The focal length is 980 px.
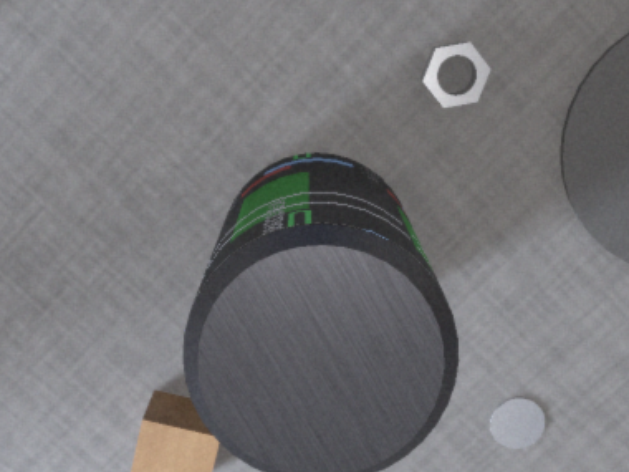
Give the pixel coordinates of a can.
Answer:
(320, 327)

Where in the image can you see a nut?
[470, 88]

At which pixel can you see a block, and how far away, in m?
(172,451), 0.335 m

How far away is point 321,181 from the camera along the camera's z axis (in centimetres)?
28.0

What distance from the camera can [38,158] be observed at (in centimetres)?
34.0

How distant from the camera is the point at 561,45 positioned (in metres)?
0.333

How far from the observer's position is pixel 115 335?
0.355 m

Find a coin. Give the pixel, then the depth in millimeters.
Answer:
(517, 423), 361 millimeters

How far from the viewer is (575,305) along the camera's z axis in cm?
35.3

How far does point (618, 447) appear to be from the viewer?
0.366 m

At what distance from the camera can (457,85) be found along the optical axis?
13.21 inches

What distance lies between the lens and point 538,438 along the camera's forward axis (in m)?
0.363
